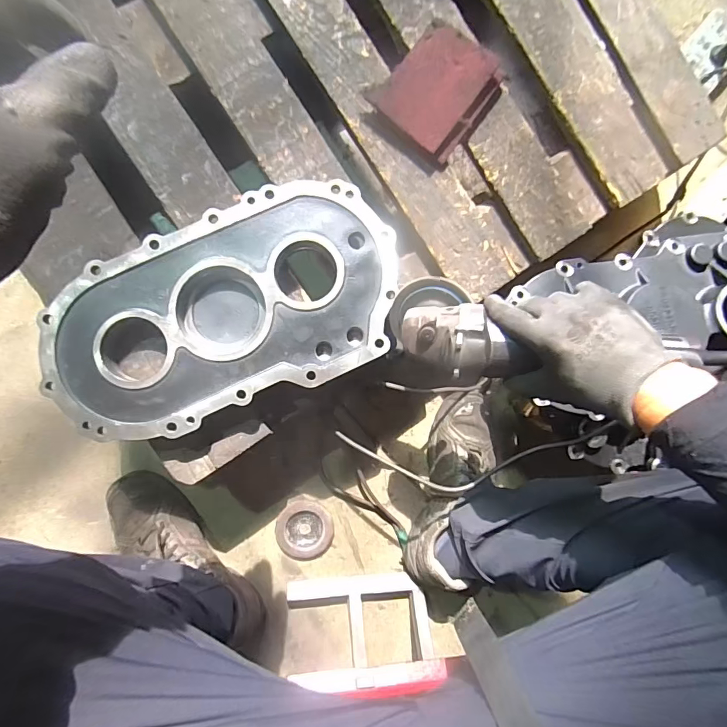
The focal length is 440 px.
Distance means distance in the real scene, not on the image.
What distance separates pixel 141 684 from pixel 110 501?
15.77 inches

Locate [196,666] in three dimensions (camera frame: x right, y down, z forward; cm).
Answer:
(-11.6, 21.0, 30.4)

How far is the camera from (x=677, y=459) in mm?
323

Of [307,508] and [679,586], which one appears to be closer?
[679,586]

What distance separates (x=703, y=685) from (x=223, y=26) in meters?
0.801

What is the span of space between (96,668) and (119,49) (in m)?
0.631

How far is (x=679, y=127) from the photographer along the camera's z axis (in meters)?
0.620

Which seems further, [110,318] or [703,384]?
[110,318]

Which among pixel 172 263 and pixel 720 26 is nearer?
pixel 172 263

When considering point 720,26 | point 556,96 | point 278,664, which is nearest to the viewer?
point 556,96

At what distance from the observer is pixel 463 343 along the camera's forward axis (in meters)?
0.413

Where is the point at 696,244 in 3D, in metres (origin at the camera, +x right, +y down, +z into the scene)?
(0.458, -0.163, 0.604)

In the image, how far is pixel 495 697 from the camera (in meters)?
0.345

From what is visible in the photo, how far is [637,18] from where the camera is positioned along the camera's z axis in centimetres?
60.8

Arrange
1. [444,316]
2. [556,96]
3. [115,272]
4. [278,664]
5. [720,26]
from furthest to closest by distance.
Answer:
[720,26]
[278,664]
[556,96]
[115,272]
[444,316]

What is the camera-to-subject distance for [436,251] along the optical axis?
1.899 ft

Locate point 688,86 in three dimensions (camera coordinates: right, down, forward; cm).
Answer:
(45.3, -38.7, 61.3)

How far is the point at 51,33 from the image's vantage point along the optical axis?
7.27 inches

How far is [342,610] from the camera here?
0.682 m

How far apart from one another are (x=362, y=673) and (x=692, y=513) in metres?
0.361

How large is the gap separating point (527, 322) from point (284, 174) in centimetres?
35.9

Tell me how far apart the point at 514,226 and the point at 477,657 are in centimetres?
50.1

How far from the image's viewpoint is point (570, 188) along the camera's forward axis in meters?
0.618
